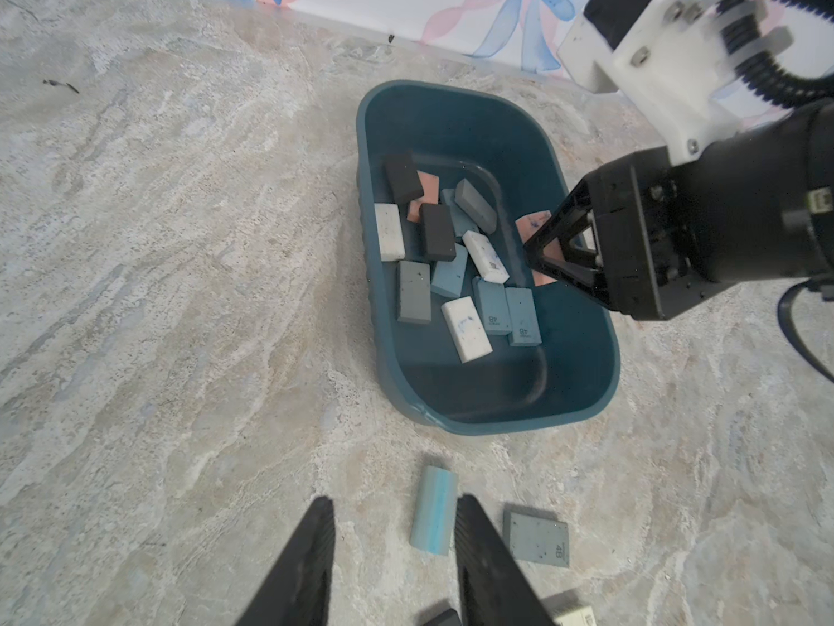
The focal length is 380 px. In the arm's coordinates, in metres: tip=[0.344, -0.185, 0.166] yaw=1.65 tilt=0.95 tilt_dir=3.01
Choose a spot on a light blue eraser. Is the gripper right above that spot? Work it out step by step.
Light blue eraser: at (436, 501)
Spot straight below the gripper: (325, 498)
Gap right in the image ≈ 0.066 m
Gap up in the image ≈ -0.002 m
Image right, in the arm's axes = (cos(yaw), sin(yaw)) = (cos(1.65), sin(1.65)) = (-0.079, 0.997)
Image up, in the arm's axes = (-sin(yaw), cos(yaw)) = (-0.997, -0.079)
Move = gap right × image right + gap up × image up = 0.066 × (-0.079, 0.997) + (-0.002) × (-0.997, -0.079) = (-0.003, 0.066) m
New position = tip + move = (0.344, -0.185) + (-0.003, 0.066) = (0.341, -0.119) m
Distance to move = √((-0.003)² + 0.066²) = 0.066 m
Lined up (within 0.02 m)? 0.066 ≥ 0.02, so no
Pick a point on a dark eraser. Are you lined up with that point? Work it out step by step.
Dark eraser: at (399, 167)
Spot straight below the gripper: (325, 498)
Gap right in the image ≈ 0.038 m
Gap up in the image ≈ 0.232 m
Image right, in the arm's axes = (cos(yaw), sin(yaw)) = (cos(1.65), sin(1.65)) = (-0.079, 0.997)
Image up, in the arm's axes = (-sin(yaw), cos(yaw)) = (-0.997, -0.079)
Move = gap right × image right + gap up × image up = 0.038 × (-0.079, 0.997) + 0.232 × (-0.997, -0.079) = (-0.234, 0.020) m
New position = tip + move = (0.344, -0.185) + (-0.234, 0.020) = (0.110, -0.165) m
Distance to move = √((-0.234)² + 0.020²) = 0.235 m
Lined up (within 0.02 m)? 0.235 ≥ 0.02, so no
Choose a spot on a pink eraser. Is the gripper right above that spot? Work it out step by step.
Pink eraser: at (428, 181)
Spot straight below the gripper: (325, 498)
Gap right in the image ≈ 0.066 m
Gap up in the image ≈ 0.228 m
Image right, in the arm's axes = (cos(yaw), sin(yaw)) = (cos(1.65), sin(1.65)) = (-0.079, 0.997)
Image up, in the arm's axes = (-sin(yaw), cos(yaw)) = (-0.997, -0.079)
Move = gap right × image right + gap up × image up = 0.066 × (-0.079, 0.997) + 0.228 × (-0.997, -0.079) = (-0.233, 0.048) m
New position = tip + move = (0.344, -0.185) + (-0.233, 0.048) = (0.111, -0.137) m
Distance to move = √((-0.233)² + 0.048²) = 0.238 m
Lined up (within 0.02 m)? 0.238 ≥ 0.02, so no
